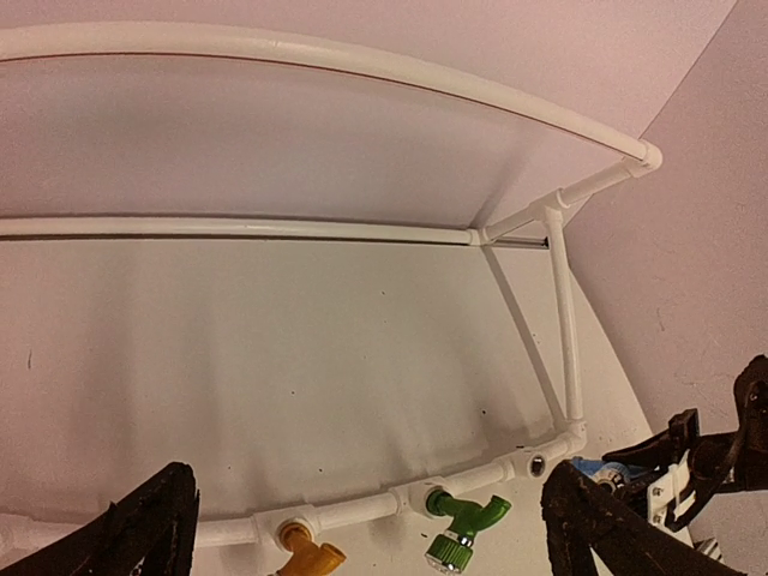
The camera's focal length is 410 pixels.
Which of the gripper's sides, right or left, faces the green faucet at (449, 555) from the wrist camera's view?
A: left B: right

B

Sliding the pipe at (172, 39) away from the green faucet at (449, 555)? Push it left or right, as the camera sees it?
A: left B: right

A

From the middle of the image, which direction, left or right, should a sideways sweep go so that it meets the pipe at (172, 39) on its way to the border?
A: right B: left

B

